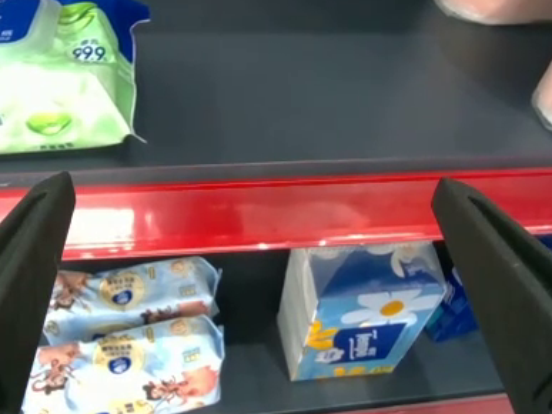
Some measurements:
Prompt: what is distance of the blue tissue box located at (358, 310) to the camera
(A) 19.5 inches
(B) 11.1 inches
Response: A

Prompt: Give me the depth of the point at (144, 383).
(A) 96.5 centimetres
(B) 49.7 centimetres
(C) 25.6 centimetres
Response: B

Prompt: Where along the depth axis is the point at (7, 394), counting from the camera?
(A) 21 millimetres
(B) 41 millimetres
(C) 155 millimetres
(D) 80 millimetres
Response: D

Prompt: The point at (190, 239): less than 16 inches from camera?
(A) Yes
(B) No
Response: A

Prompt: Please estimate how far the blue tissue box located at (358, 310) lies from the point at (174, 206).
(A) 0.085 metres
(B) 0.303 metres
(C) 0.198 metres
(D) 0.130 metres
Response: B

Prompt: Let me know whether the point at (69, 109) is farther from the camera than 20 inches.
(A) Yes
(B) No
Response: B

